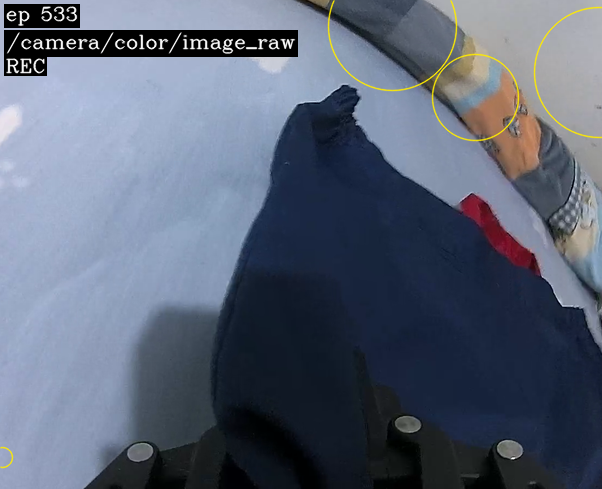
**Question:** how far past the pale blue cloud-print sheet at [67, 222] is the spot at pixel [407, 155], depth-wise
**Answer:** About 8 inches

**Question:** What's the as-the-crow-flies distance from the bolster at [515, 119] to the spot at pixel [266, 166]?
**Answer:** About 21 inches

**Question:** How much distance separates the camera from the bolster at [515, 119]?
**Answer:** About 19 inches

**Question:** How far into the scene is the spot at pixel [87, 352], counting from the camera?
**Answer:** About 5 inches

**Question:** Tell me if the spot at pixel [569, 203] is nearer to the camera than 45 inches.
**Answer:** Yes

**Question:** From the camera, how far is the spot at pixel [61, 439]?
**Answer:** About 4 inches

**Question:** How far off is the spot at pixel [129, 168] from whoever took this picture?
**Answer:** About 7 inches

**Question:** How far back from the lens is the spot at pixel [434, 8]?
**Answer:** About 18 inches

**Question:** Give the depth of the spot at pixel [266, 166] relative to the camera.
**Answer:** About 9 inches

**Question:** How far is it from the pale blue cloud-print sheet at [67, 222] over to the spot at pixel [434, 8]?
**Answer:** About 24 inches

